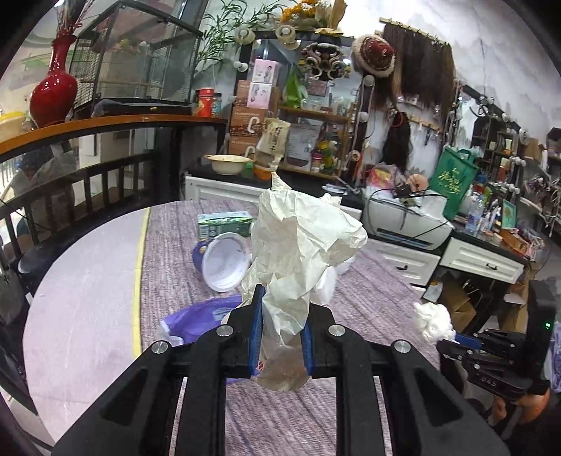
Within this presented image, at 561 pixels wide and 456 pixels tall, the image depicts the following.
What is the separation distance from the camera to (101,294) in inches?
9.89

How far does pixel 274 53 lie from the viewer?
895 millimetres

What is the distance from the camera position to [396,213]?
0.74 metres

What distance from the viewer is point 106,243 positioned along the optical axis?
0.37 metres

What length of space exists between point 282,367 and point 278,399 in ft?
0.48

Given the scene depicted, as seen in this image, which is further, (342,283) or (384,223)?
(384,223)

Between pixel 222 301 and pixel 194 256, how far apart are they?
0.373 ft

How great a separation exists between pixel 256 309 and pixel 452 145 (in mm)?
1362

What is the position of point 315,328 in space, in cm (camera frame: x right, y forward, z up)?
(1.3, 8.0, -3.7)

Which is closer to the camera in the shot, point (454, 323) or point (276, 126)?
point (276, 126)

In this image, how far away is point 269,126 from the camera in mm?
849

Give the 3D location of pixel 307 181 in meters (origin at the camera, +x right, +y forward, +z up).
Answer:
(0.118, 0.958, 0.248)

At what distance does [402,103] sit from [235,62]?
981 millimetres

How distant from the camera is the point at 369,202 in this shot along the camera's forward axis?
77.0 centimetres

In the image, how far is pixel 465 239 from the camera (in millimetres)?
741

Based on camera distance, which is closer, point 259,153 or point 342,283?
point 342,283

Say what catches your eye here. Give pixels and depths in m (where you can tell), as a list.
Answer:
- dark railing (88, 168)
- round table (281, 414): 0.169 m
- green carton (224, 225): 0.458 m
- crumpled cream paper wrapper (298, 246): 0.095 m

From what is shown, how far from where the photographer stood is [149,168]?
131.3cm
